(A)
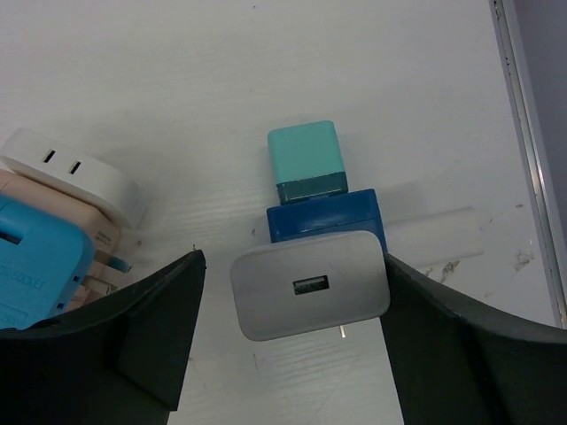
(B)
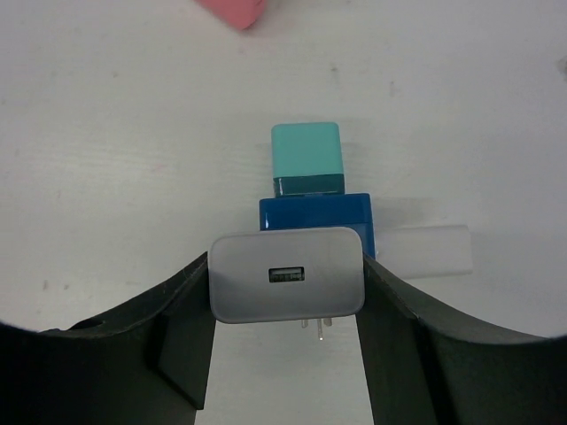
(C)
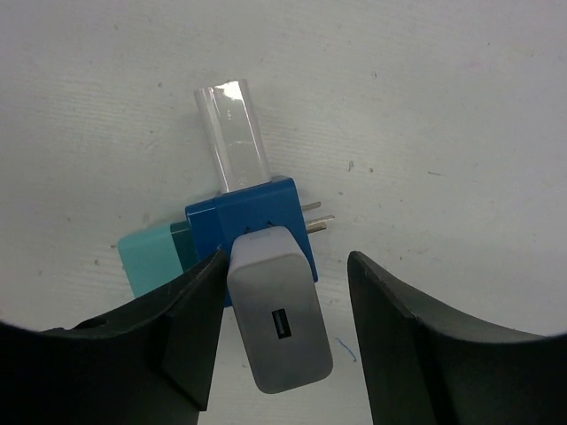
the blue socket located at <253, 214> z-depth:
17.4 cm
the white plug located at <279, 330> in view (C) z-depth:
11.8 cm
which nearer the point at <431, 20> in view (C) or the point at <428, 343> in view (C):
The point at <428, 343> in view (C)
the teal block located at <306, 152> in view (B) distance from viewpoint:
19.8 cm
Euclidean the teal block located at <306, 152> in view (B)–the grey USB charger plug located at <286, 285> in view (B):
9.9 cm
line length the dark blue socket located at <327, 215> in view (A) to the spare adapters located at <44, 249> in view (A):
13.2 cm
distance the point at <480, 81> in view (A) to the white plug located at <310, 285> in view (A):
23.7 cm
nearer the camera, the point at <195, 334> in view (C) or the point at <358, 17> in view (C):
The point at <195, 334> in view (C)
